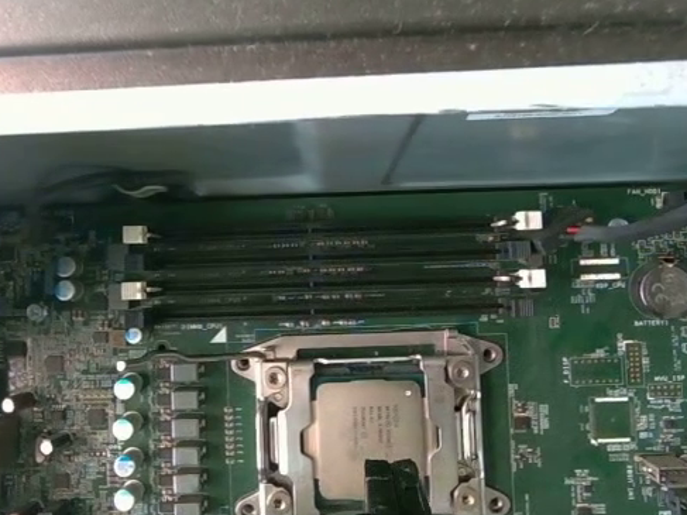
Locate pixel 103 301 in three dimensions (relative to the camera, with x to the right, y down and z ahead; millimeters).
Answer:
(-94, 17, 217)

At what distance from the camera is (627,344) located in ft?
0.718

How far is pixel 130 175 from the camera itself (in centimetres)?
18.6

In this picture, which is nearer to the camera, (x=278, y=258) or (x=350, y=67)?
(x=350, y=67)

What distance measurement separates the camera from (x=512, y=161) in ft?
0.559

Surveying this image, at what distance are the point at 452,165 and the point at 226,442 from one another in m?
0.134

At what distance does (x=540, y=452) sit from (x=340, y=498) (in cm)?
7.8

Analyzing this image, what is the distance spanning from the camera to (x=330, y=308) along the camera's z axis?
0.708 feet

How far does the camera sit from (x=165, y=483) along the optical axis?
0.706 feet

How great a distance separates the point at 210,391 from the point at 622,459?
15.8 cm

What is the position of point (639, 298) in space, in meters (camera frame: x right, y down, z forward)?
(0.111, 0.015, 0.215)

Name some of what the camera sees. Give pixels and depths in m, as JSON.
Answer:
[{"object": "cpu cover", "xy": [363, 347], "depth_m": 0.216}, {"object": "round coin battery", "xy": [662, 287], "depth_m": 0.213}, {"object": "green board", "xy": [603, 368], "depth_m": 0.219}]

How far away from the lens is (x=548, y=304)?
0.219m

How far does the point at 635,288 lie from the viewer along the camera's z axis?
0.216 m

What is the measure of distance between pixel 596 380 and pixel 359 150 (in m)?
0.138

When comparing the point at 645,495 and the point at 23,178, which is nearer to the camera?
the point at 23,178

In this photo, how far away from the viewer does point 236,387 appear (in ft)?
0.711
